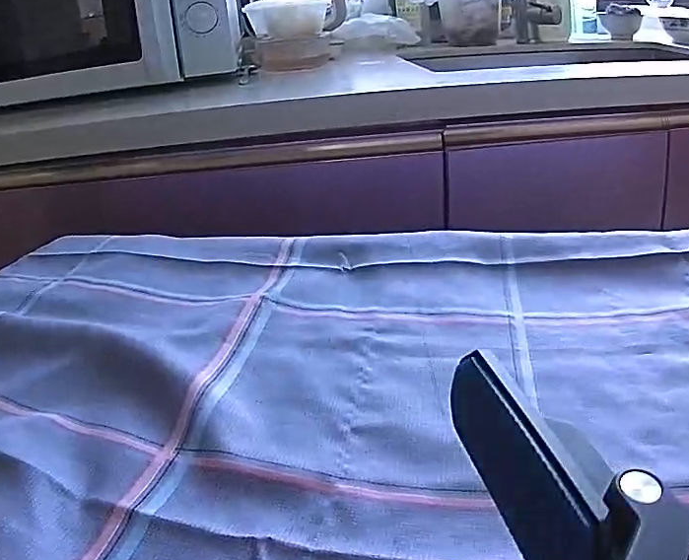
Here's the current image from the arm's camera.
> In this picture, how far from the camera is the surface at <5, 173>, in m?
0.680
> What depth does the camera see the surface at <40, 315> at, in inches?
15.2
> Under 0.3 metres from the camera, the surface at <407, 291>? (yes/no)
no
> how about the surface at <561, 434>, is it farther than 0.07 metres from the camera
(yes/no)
yes
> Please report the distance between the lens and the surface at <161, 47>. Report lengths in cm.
80.1
